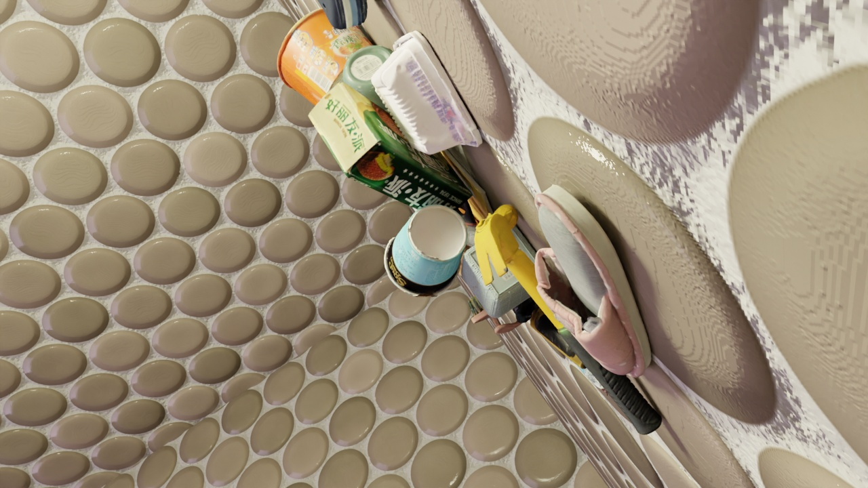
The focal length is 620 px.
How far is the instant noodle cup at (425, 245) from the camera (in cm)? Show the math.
Edges: (426, 206), (426, 296)
True size across the view ≈ 12.1 cm
Apparent size = 296 − 206 = 90 px
Depth = focal length × true size / apparent size = 620 × 12.1 / 90 = 83.4 cm
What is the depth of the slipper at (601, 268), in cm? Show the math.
Edges: (550, 185), (620, 375)
True size across the view ≈ 18.0 cm
Apparent size = √((620 − 550)² + (375 − 185)²) = 202 px
Depth = focal length × true size / apparent size = 620 × 18.0 / 202 = 55.2 cm
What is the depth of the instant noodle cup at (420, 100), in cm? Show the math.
Edges: (407, 33), (472, 146)
True size across the view ≈ 14.9 cm
Apparent size = √((472 − 407)² + (146 − 33)²) = 130 px
Depth = focal length × true size / apparent size = 620 × 14.9 / 130 = 71.1 cm
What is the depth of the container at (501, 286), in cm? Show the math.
Edges: (471, 293), (535, 251)
True size across the view ≈ 10.2 cm
Apparent size = √((535 − 471)² + (293 − 251)²) = 77 px
Depth = focal length × true size / apparent size = 620 × 10.2 / 77 = 82.1 cm
